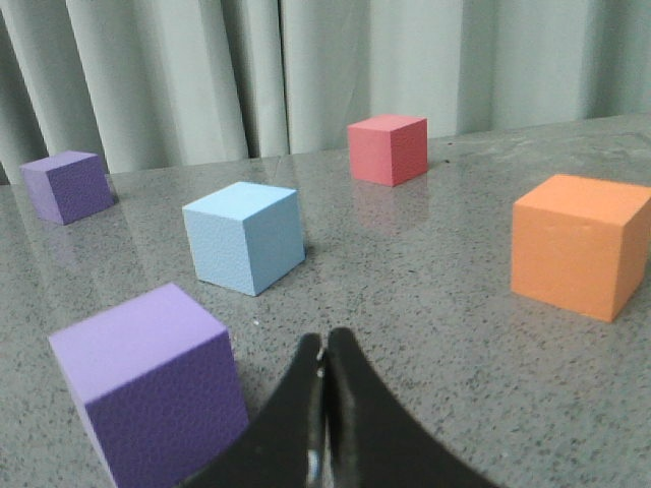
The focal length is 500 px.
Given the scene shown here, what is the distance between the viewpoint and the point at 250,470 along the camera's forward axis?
64mm

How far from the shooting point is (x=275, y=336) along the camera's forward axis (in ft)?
1.02

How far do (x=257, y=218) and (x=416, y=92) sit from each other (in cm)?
43.5

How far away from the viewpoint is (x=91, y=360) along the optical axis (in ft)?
0.68

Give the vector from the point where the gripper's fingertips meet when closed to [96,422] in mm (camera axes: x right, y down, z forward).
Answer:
(-88, 40, 74)

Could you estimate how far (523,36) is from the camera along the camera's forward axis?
2.200ft

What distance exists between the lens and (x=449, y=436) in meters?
0.23

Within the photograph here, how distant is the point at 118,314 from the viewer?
9.36 inches

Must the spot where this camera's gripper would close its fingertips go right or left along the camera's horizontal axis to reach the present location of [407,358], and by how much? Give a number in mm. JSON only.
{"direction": "right", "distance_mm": 44}

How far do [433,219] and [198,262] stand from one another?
0.676 ft

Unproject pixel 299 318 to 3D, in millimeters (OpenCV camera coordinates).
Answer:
(-15, 56, 326)

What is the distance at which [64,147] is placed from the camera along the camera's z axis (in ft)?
2.32

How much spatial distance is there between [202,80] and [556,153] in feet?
1.46

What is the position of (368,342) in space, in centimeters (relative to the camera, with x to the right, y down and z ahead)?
(2.7, 6.5, 29.5)

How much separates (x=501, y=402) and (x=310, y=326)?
121mm

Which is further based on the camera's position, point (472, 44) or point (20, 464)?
point (472, 44)

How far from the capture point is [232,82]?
2.197 ft

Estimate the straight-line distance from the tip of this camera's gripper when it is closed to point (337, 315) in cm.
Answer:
21.0

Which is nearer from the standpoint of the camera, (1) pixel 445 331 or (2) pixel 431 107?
(1) pixel 445 331

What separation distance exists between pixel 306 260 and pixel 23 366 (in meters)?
0.20

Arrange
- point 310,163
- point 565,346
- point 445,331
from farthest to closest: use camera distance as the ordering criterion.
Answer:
1. point 310,163
2. point 445,331
3. point 565,346

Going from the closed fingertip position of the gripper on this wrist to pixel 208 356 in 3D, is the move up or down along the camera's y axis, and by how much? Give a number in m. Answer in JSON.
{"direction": "down", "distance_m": 0.021}

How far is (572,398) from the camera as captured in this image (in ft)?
0.79

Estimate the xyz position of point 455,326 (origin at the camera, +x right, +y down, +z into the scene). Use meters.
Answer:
(0.079, 0.056, 0.299)

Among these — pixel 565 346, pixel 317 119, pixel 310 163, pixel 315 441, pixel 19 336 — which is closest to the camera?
pixel 315 441

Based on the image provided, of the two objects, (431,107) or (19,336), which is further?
(431,107)

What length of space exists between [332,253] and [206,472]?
342 millimetres
